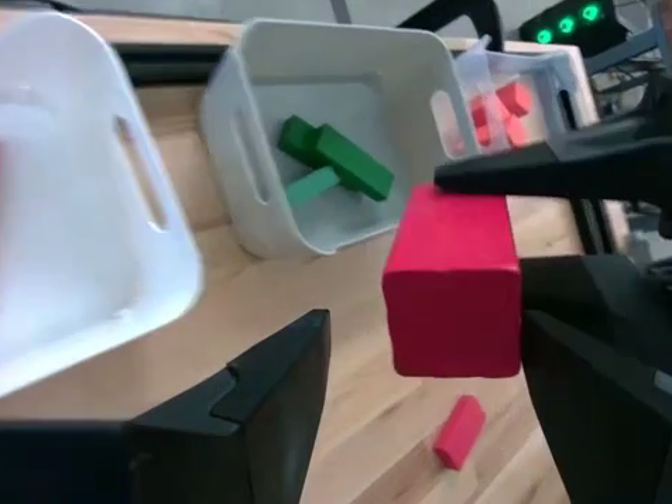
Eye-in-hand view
In this wrist-cam shot, is the bins at x=363, y=109 on the left or the right side of the fingers?
=> left
how much further does the gripper need to advance to be level with the bins at x=363, y=109
No need to be exact.
=> 0.33 m
In the robot's wrist image, does the tool tip move up or down to aim at the bins at x=363, y=109?
=> up
